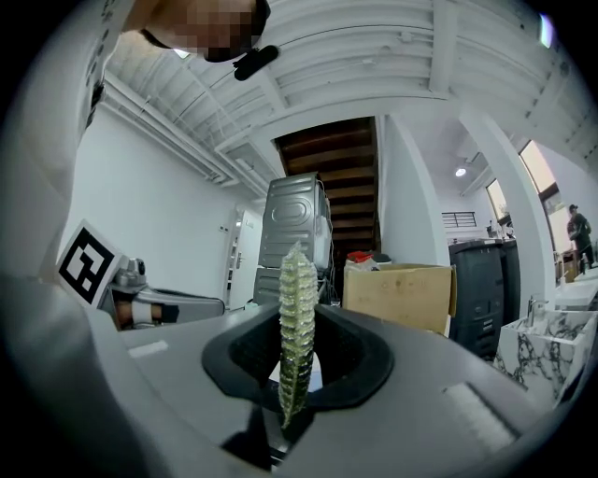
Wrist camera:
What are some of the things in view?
Cardboard box, dark bins, staircase, square marker, people
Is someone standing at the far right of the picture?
Yes, in dark clothes
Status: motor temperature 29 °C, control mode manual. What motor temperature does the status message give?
The motor temperature is given as 29 °C.
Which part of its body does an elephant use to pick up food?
An elephant picks up food with its trunk.
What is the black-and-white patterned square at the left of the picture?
A printed visual marker
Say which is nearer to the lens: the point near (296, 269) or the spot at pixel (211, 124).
Should be the point near (296, 269).
